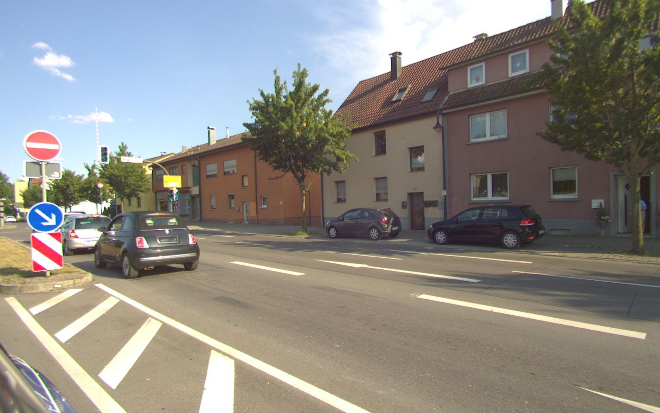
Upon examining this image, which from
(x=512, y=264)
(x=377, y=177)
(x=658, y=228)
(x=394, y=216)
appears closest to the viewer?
(x=512, y=264)

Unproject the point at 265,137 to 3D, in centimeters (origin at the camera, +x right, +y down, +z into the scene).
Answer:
(-346, -355, 1928)

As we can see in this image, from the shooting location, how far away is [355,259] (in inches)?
422

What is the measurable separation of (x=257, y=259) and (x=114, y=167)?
36.5 meters

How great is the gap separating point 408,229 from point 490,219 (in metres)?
7.23

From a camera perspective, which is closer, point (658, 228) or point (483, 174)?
point (658, 228)

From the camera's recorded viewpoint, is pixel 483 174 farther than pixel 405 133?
No

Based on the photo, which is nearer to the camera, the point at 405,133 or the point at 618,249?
the point at 618,249

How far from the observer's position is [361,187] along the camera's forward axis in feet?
72.7

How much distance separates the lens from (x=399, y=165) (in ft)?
65.9

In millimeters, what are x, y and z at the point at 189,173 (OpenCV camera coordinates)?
(-15294, -3459, 39293)

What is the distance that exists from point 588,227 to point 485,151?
5.12 metres

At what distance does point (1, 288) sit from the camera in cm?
676

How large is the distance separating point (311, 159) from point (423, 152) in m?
6.80

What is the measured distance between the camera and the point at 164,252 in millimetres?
8229

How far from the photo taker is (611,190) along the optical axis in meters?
13.4

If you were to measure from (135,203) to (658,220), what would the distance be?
53.6 metres

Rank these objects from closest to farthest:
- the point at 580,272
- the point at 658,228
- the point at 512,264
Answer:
1. the point at 580,272
2. the point at 512,264
3. the point at 658,228

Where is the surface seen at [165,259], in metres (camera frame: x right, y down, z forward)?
(-3.71, 1.16, 8.19)

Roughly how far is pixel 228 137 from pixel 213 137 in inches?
77.0

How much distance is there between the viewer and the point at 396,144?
20.2m

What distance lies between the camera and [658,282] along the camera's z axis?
6966mm

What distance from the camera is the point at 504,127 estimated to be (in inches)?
657
